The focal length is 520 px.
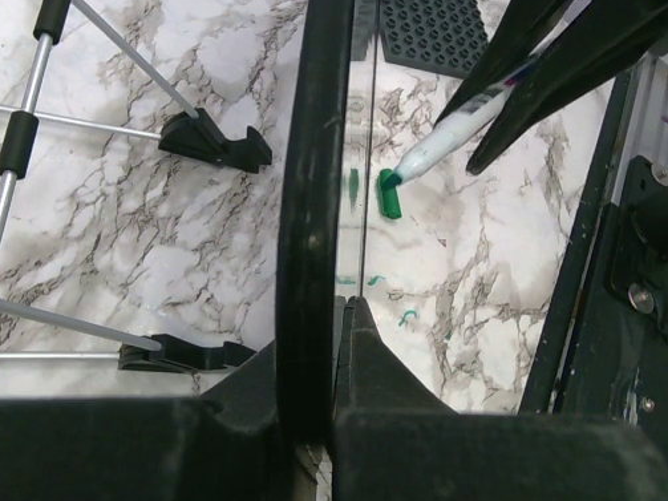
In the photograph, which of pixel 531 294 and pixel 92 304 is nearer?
pixel 92 304

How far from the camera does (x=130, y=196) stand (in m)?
0.336

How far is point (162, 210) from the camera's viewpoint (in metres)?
0.340

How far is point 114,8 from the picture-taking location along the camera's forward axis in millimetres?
387

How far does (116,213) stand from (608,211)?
1.470ft

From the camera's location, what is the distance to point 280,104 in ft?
1.346

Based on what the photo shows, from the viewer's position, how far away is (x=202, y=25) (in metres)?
0.408

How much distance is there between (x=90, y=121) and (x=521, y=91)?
28.4 centimetres

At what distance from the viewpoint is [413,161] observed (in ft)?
0.458

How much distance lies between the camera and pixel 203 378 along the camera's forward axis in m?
0.308

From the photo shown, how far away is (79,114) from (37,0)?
9.9 cm

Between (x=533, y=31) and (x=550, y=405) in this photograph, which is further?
(x=550, y=405)

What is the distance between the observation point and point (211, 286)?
0.332m

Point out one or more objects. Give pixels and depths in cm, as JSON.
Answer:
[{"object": "folding metal stand", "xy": [16, 144], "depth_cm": 20.6}]

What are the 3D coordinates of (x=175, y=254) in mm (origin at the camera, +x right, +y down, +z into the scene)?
(-99, 2, 331)

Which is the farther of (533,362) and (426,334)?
(533,362)

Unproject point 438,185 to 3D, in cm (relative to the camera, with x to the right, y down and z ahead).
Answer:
(8.9, -5.6, 44.0)

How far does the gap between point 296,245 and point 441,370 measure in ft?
1.057
